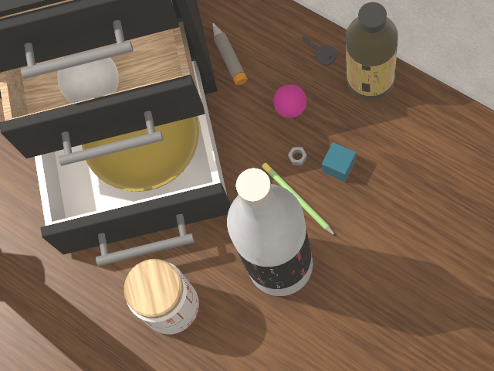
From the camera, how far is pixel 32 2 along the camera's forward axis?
3.001ft

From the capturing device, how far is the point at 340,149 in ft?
3.66

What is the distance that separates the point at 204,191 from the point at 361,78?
22.7 cm

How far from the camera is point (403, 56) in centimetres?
186.1

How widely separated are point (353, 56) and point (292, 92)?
101mm

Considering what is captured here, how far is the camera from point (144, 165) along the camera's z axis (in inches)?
45.31

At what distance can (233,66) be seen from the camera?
1178 millimetres

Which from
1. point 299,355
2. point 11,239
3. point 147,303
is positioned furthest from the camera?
point 11,239

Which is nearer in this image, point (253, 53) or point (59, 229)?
point (59, 229)

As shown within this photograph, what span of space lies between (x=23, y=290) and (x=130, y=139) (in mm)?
255

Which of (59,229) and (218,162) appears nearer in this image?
(59,229)

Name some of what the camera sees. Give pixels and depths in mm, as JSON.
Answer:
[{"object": "cube", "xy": [339, 161], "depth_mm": 1111}, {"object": "jar", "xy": [161, 296], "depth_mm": 1005}]

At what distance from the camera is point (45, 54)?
986 mm

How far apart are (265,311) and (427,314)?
182 mm

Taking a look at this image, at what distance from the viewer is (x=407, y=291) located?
1087mm

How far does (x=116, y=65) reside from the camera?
1.09m

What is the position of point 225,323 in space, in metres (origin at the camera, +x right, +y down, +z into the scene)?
(-0.025, 0.158, 1.098)

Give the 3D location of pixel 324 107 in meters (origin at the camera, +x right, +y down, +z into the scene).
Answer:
(0.094, -0.094, 1.166)
